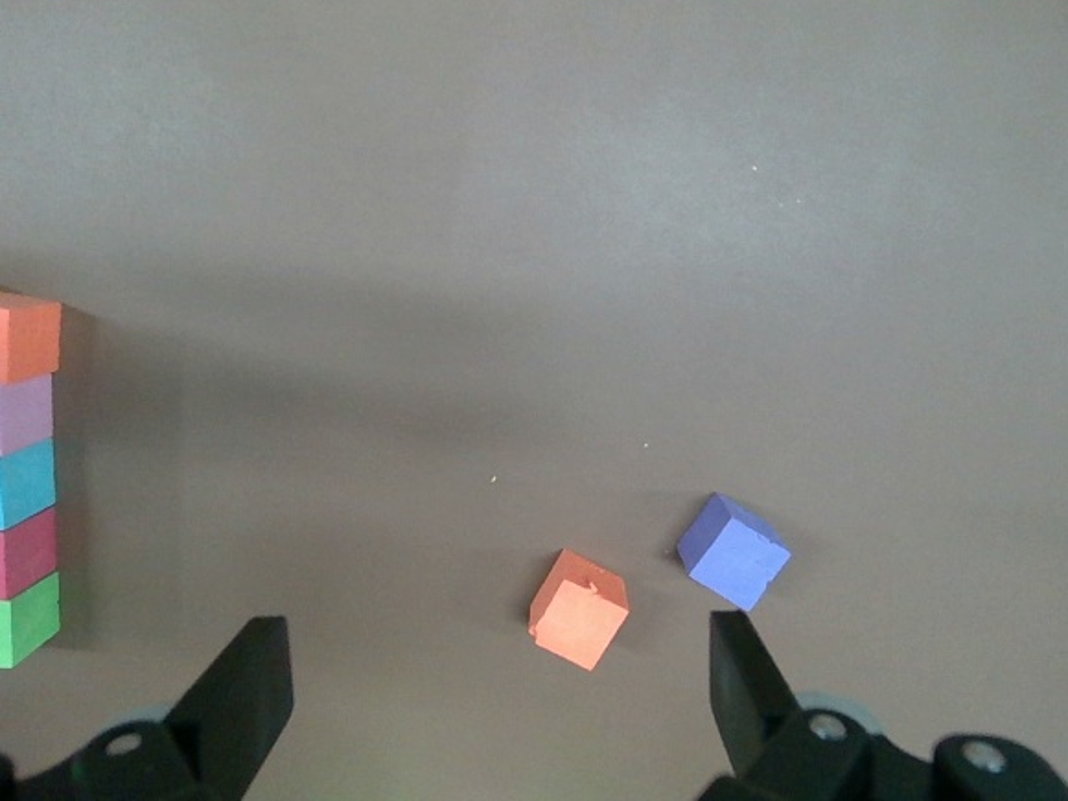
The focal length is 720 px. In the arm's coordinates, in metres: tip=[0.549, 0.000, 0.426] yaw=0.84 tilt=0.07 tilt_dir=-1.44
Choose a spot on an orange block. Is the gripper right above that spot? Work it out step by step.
Orange block: pixel (579, 608)
Spot straight below the gripper: (553, 348)
Gap right in the image ~ 0.020 m
Gap up in the image ~ -0.200 m
Image right, in the arm's axes = (cos(yaw), sin(yaw)) = (cos(0.84), sin(0.84)) = (0.667, 0.745)
Image up, in the arm's axes = (-sin(yaw), cos(yaw)) = (-0.745, 0.667)
Move = gap right * image right + gap up * image up = 0.020 * (0.667, 0.745) + (-0.200) * (-0.745, 0.667) = (0.162, -0.119) m
New position = tip + move = (0.549, 0.000) + (0.162, -0.119) = (0.711, -0.119) m
Length of the move = sqrt(0.162**2 + (-0.119)**2) = 0.201 m
Lined up (within 0.02 m)? 0.201 >= 0.02, so no
